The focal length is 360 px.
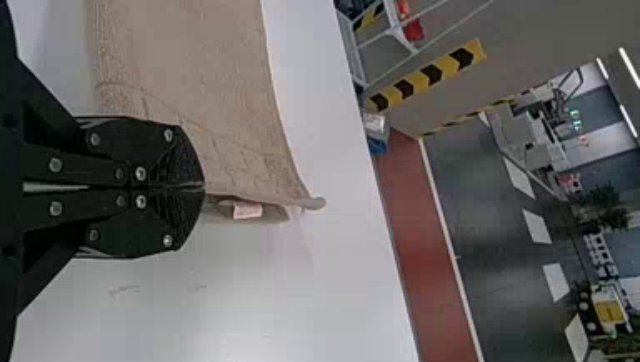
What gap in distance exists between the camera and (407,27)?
2.052m

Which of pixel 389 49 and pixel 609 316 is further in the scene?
pixel 609 316

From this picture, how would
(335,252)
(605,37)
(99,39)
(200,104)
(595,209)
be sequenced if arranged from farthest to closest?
(595,209), (605,37), (335,252), (200,104), (99,39)

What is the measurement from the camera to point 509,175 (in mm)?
6028

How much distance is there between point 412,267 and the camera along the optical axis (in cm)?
223.0

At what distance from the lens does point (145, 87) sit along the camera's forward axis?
257 millimetres

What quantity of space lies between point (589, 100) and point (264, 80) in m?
14.551

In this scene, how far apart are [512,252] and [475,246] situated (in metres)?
1.426

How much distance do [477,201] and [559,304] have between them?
3158mm

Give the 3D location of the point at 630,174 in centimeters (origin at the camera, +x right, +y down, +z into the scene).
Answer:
(1017.5, -21.8, 1158.2)

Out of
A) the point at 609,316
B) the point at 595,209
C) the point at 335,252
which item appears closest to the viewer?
the point at 335,252

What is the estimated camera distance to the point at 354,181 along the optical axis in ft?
1.445

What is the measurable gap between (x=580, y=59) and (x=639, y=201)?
1280.1cm

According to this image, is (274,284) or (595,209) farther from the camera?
(595,209)

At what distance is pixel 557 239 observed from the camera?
7906mm

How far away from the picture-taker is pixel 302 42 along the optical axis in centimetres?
46.7

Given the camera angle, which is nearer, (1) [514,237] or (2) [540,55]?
(2) [540,55]

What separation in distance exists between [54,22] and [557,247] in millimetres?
9030

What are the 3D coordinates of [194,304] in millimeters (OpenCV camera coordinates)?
(-82, 81, 236)

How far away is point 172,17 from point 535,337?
476.7cm

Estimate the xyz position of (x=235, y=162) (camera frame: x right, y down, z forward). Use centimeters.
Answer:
(-6.9, -1.5, 29.7)

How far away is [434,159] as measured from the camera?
3.277 m

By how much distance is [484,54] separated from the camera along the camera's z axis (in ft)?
6.640
